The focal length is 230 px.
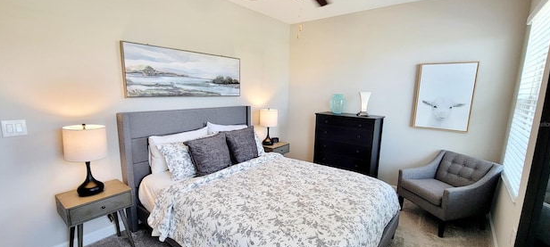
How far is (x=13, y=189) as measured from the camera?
6.11 feet

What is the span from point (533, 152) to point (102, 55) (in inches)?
136

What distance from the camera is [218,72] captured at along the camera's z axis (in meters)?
3.17

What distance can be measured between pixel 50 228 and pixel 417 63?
4.40m

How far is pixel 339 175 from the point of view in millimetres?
2410

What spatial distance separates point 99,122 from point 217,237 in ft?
5.33

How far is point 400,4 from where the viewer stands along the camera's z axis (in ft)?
10.5

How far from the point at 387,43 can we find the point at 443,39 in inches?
25.8

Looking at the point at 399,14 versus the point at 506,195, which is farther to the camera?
the point at 399,14

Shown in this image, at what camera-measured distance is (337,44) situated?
3813 millimetres

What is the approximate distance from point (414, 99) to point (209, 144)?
2793 mm

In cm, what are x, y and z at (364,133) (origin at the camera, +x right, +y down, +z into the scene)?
(126, 14, 329)

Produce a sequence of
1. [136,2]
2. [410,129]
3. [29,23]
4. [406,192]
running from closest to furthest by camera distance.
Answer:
[29,23], [136,2], [406,192], [410,129]

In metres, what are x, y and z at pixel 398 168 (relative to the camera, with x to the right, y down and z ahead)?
(1.85, 0.67, 3.49)

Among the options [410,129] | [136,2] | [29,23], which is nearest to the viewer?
[29,23]

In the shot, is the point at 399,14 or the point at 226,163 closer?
the point at 226,163

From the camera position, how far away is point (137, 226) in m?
2.43

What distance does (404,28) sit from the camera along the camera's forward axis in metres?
3.22

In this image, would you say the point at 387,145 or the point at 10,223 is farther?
the point at 387,145

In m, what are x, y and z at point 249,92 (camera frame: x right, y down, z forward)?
(-0.40, -0.49, 3.72)

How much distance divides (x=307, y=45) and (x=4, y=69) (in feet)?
12.0

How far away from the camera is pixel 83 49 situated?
2081 mm

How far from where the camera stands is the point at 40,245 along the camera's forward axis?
2.02 meters
